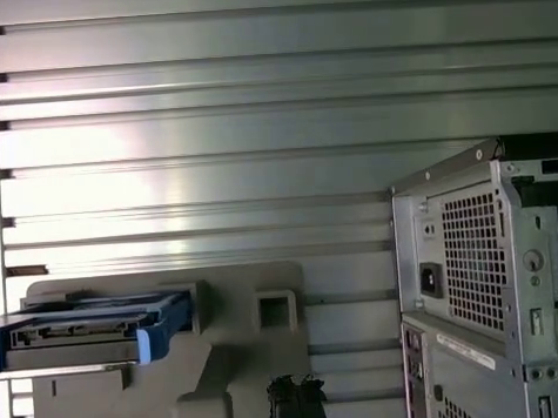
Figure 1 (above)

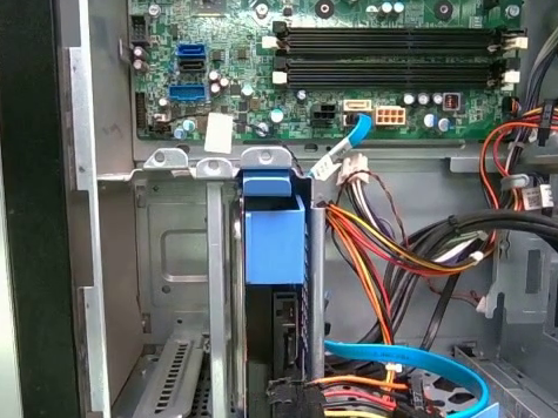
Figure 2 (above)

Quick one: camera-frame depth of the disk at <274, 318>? 175 mm
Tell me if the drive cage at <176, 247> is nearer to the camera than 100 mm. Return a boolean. false
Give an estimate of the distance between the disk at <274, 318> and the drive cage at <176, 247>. 164 mm
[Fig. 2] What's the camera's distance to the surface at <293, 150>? 315 mm
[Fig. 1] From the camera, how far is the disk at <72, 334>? 212 mm
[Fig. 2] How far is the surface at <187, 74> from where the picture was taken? 298 mm
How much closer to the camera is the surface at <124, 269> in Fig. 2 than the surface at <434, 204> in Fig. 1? 47 mm
